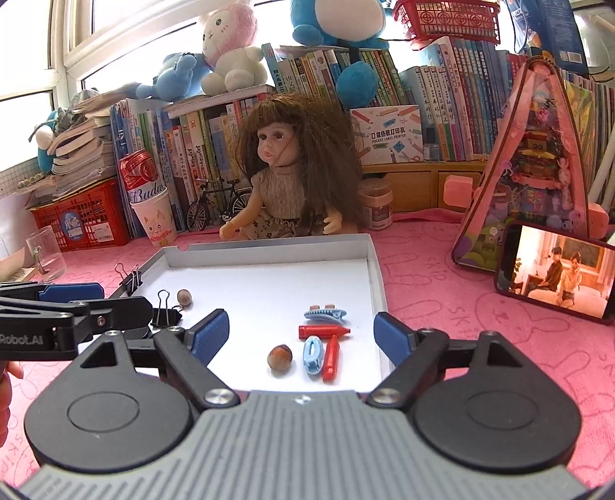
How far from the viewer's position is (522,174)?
23.6 centimetres

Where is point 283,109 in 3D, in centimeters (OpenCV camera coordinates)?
(-2.7, -17.7, 34.5)

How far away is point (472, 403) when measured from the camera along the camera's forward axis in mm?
46

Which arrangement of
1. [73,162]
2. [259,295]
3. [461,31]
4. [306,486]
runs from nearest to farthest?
[306,486]
[259,295]
[461,31]
[73,162]

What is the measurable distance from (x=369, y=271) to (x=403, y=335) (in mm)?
231

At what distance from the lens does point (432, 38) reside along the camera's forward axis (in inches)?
15.16

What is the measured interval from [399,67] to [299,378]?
1.762 feet

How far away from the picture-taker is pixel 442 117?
0.41 m

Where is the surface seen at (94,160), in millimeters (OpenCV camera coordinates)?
(-442, -178, 468)

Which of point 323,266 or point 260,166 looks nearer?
point 323,266

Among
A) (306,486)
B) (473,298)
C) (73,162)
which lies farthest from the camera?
(73,162)

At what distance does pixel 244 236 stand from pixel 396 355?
349 mm

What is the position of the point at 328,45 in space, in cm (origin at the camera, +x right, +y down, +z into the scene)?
(4.5, -37.2, 44.0)

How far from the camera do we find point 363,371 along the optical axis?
8.14 inches

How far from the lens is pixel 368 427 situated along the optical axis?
0.04m

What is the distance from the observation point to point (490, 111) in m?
0.41

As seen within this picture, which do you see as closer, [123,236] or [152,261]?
[152,261]

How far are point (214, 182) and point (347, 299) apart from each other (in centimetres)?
36.9

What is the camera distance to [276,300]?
306 mm

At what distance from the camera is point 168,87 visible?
47.7 centimetres

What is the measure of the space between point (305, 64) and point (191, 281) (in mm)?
420

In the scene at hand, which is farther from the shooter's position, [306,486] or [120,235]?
[120,235]

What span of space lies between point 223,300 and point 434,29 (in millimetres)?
565
